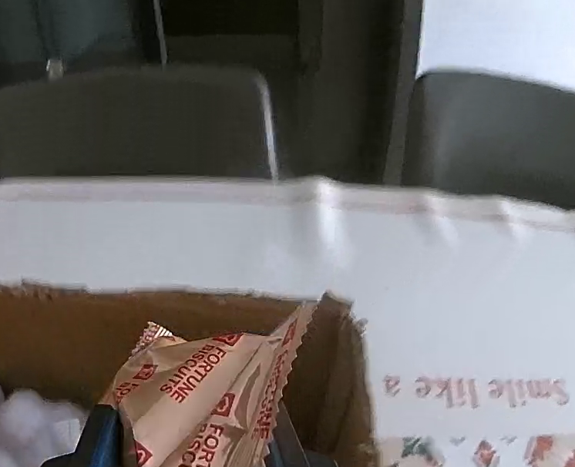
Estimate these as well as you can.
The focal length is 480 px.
Which sits in front relative to the camera, the spot at pixel (207,329) or the spot at pixel (371,324)? Answer: spot at pixel (207,329)
I need to know which of the spot at pixel (440,244) and the spot at pixel (36,369) is farther from the camera. Answer: spot at pixel (440,244)
depth from camera for the spot at pixel (31,420)
Report lengths in inches. Answer: 7.9
What is the direct line distance between the spot at pixel (207,329) and the spot at pixel (371,324), in inches? Answer: 8.3
What's the camera's distance to the spot at pixel (555,100), in inches? Answer: 22.5
What distance separates the spot at pixel (191,11) from the camera, in inches? Answer: 108.9
